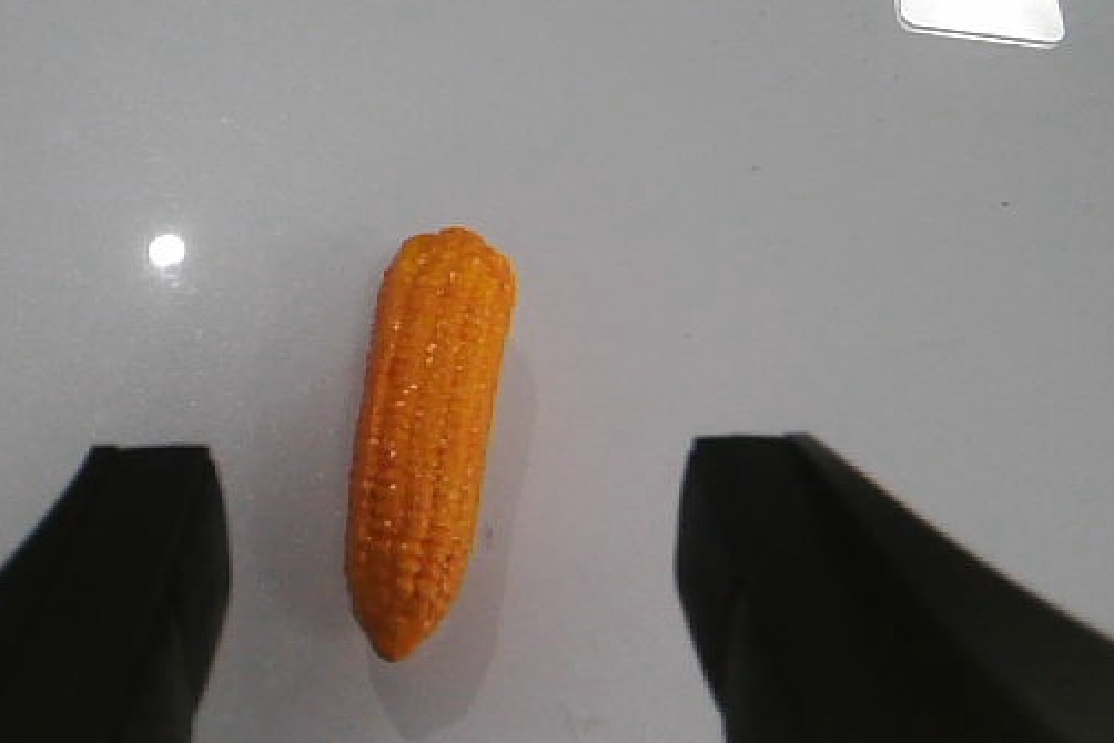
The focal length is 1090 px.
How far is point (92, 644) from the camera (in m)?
0.083
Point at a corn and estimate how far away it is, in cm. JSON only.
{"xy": [449, 287], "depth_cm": 35.7}
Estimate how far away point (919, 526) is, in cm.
9.3
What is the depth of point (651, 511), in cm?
36.3
